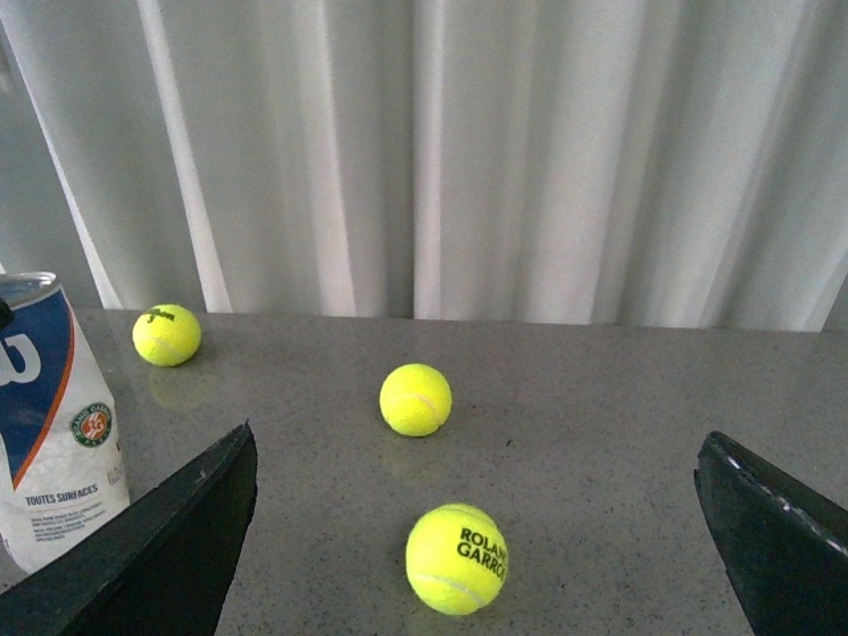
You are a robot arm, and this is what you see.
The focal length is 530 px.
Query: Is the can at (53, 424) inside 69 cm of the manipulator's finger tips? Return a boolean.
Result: True
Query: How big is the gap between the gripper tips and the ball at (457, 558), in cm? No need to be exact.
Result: About 26 cm.
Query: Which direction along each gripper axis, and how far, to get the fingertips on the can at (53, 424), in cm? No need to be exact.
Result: Left by 23 cm, then down by 13 cm, then forward by 16 cm.
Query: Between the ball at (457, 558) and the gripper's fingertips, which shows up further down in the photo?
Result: The ball at (457, 558).
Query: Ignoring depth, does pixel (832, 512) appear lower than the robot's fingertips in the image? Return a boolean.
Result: True.
